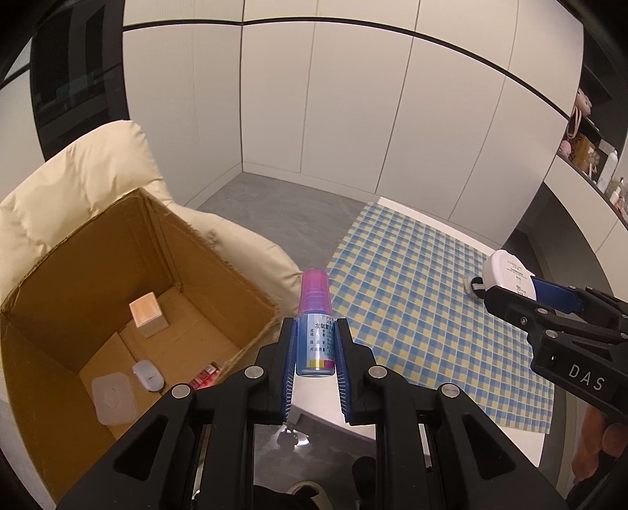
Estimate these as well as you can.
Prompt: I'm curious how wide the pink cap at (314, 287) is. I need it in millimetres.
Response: 15 mm.

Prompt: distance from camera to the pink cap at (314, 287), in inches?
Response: 5.1 in.

